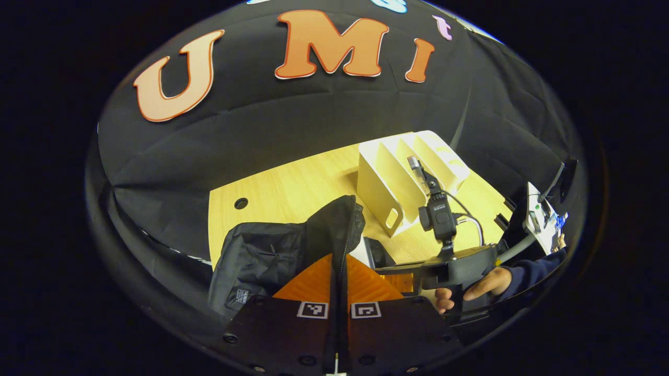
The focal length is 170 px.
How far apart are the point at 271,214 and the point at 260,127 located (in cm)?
31.4

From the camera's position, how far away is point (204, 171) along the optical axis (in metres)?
0.463

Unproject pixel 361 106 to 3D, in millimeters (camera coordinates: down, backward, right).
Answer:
(-363, -543, 105)

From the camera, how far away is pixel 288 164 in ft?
2.110

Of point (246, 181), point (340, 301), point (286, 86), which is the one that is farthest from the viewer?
point (246, 181)

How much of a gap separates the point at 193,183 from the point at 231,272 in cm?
43.3

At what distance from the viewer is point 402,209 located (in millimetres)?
351

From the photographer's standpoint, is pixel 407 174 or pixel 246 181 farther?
pixel 246 181

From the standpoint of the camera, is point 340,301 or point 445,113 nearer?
point 340,301

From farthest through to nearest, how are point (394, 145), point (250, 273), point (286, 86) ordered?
1. point (394, 145)
2. point (286, 86)
3. point (250, 273)

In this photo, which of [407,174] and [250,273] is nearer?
[250,273]

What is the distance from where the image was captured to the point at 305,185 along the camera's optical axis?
0.569 metres

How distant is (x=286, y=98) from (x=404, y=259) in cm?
61.5

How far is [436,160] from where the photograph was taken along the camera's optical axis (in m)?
0.468

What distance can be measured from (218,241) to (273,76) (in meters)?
0.573

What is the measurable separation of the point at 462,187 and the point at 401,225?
15.65 inches

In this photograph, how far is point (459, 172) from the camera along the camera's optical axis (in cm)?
42.8

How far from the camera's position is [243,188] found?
1.836 feet

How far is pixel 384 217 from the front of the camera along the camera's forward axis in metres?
0.436

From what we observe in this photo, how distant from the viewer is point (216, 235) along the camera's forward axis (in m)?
0.428

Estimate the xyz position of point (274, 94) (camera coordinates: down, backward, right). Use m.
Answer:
(-0.314, -0.376, -0.169)

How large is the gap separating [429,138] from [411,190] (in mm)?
271

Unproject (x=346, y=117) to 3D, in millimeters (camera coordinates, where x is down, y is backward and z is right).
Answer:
(-315, -564, 46)
